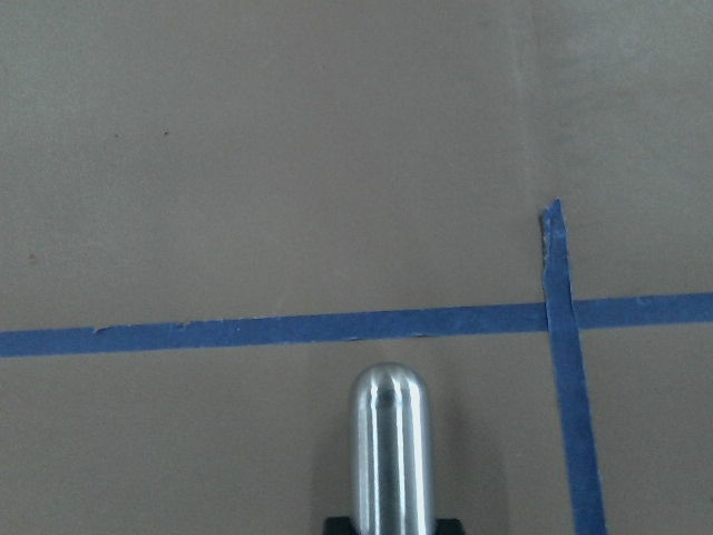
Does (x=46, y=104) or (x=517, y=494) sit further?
(x=46, y=104)

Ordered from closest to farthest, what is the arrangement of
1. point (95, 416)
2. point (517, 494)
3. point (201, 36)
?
point (517, 494)
point (95, 416)
point (201, 36)

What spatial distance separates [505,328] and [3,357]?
7.28 inches

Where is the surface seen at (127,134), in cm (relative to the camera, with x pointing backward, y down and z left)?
(-21.0, -5.5, 9.3)

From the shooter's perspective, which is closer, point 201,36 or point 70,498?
point 70,498

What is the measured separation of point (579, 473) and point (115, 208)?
0.192 m

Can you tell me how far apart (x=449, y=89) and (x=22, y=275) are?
7.10 inches

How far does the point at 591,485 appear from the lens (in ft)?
0.536

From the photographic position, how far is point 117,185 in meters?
0.205

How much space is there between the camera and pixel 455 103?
198 mm

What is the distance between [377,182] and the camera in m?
0.194

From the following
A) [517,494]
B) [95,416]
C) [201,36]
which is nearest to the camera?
[517,494]

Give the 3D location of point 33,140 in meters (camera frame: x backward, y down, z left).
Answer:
(-0.214, -0.054, 0.134)

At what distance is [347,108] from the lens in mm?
202

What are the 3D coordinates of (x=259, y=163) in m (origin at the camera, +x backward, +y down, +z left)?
(-0.201, -0.042, 0.038)

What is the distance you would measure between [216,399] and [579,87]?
6.90 inches

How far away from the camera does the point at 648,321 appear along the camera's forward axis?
0.173 m

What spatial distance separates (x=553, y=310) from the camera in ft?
0.580

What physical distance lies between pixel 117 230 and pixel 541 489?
0.178 meters

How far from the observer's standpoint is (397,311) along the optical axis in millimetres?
182

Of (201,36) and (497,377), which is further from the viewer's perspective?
(201,36)

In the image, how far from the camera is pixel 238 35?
0.706 ft
